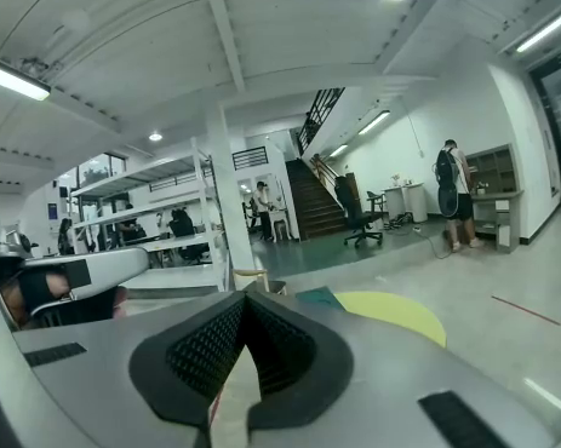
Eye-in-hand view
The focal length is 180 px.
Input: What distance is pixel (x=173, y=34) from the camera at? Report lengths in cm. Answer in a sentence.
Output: The camera sees pixel (x=173, y=34) at a depth of 86.3 centimeters.
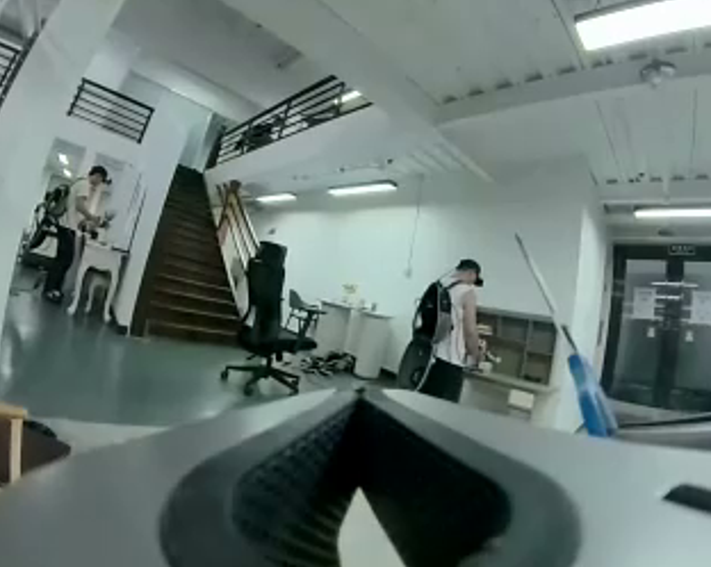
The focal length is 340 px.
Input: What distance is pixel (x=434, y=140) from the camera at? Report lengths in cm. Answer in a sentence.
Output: The camera sees pixel (x=434, y=140) at a depth of 270.8 centimeters.
